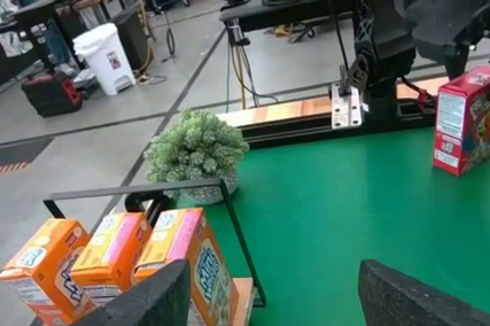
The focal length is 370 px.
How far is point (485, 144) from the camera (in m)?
0.485
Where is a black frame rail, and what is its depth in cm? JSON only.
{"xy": [217, 183], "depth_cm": 32.1}
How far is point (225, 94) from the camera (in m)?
3.135
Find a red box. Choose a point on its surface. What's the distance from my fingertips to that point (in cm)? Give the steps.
Where the fingertips would meet: pixel (276, 275), depth ≈ 11.0 cm
Red box: pixel (469, 114), depth ≈ 44.2 cm
Forward = object depth − fingertip depth = 44.2 − 11.0 = 33.2 cm
Right of the fingertips ≈ 26.3 cm
Down from the fingertips ≈ -13.4 cm
Straight-line distance = √(forward² + right² + down²) = √(33.2² + 26.3² + (-13.4)²) = 44.4 cm
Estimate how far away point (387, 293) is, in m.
0.088
